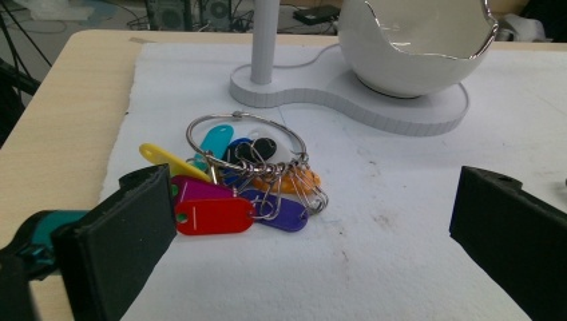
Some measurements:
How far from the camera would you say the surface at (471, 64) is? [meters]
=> 0.238 m
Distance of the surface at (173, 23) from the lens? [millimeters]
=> 1326 mm
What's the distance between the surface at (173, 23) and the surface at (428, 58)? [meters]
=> 1.377 m
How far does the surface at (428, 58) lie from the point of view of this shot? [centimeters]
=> 22.6 cm
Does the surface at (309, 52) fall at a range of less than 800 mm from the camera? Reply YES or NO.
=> YES
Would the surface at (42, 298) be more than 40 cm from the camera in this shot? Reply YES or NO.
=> NO
